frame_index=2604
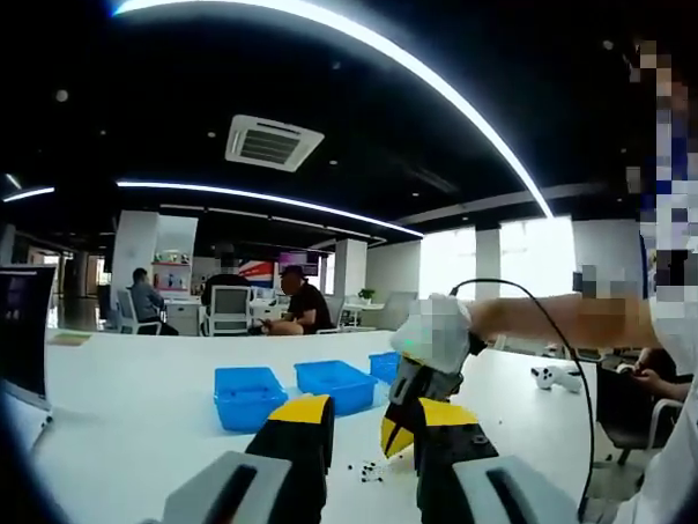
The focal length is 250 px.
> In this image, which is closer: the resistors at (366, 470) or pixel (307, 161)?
resistors at (366, 470)
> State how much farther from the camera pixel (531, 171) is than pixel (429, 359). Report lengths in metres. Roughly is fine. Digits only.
2.3
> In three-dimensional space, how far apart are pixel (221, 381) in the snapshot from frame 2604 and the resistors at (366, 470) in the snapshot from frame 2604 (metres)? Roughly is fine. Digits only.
0.3
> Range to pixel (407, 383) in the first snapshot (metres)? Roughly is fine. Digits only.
0.3
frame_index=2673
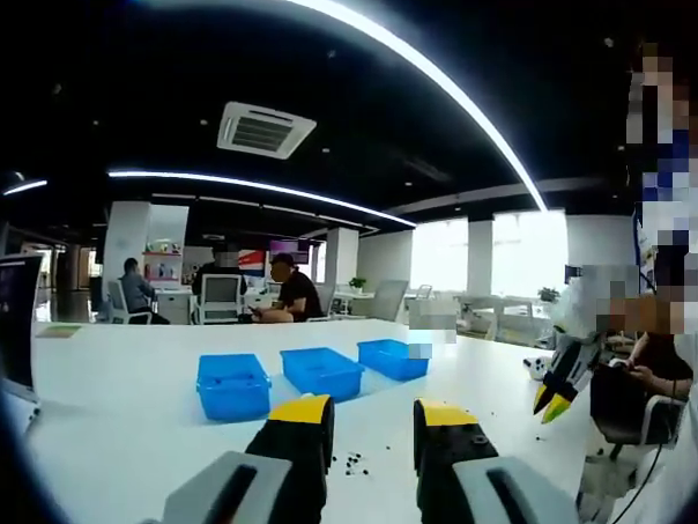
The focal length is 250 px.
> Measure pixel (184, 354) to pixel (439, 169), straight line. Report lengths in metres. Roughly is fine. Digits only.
3.7
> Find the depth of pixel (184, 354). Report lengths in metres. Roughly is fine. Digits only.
0.5
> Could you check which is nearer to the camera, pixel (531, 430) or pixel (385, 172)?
pixel (531, 430)
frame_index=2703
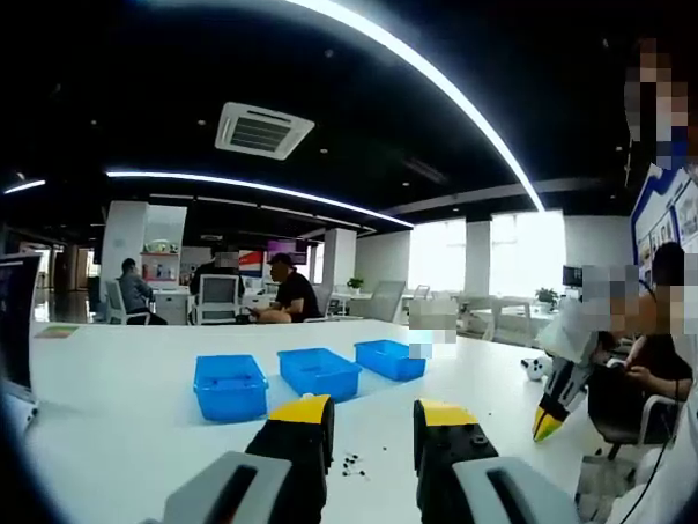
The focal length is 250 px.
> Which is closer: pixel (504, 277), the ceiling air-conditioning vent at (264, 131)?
ceiling air-conditioning vent at (264, 131)
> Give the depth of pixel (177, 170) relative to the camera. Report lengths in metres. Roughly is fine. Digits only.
2.9
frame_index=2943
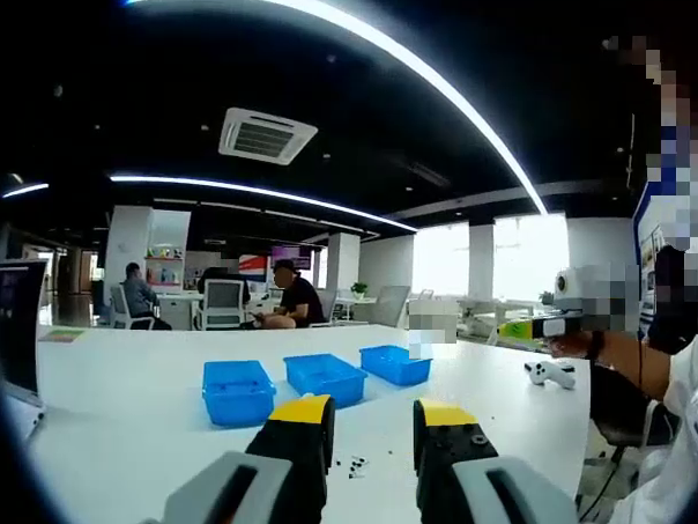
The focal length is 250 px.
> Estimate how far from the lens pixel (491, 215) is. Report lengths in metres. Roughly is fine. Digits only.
4.4
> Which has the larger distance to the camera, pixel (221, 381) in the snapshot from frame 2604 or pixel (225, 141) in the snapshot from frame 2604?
pixel (225, 141) in the snapshot from frame 2604
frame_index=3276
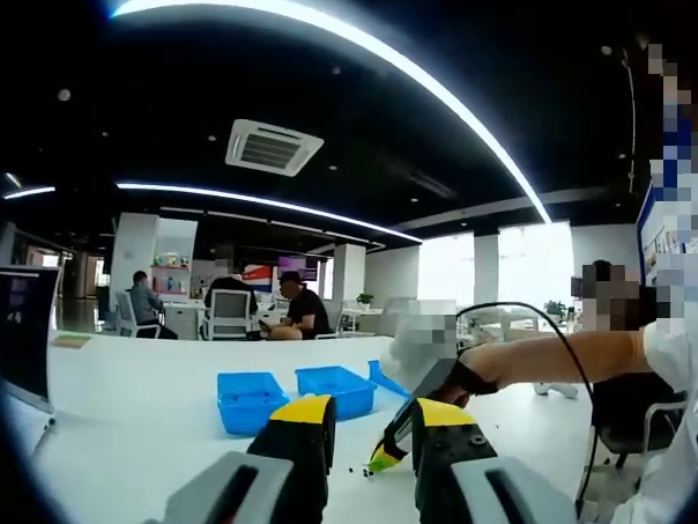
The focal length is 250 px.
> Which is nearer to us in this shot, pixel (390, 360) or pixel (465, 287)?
pixel (390, 360)
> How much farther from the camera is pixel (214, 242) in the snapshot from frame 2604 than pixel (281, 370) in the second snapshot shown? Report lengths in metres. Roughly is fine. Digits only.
4.3
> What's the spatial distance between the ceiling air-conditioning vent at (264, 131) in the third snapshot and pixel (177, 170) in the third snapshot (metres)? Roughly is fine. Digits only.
1.9
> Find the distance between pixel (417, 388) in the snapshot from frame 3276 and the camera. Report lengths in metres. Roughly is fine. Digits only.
0.2
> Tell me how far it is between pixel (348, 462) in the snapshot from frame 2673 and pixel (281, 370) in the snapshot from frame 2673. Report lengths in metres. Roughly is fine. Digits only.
0.3
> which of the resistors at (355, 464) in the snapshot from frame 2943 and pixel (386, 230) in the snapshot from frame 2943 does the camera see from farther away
pixel (386, 230) in the snapshot from frame 2943
